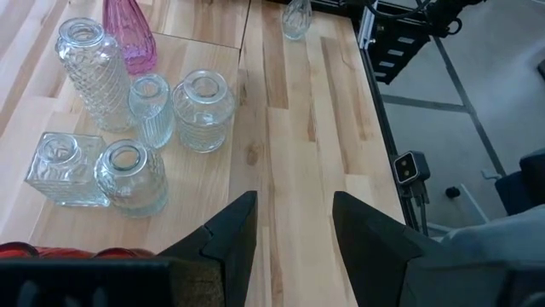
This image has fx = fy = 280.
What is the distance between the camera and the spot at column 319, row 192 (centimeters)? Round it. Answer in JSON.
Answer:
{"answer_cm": 43}
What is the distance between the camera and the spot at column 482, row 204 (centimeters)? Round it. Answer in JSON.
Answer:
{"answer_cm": 163}
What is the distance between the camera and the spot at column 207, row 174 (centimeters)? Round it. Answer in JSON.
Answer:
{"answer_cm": 36}
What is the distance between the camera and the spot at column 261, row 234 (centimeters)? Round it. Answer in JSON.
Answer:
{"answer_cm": 38}
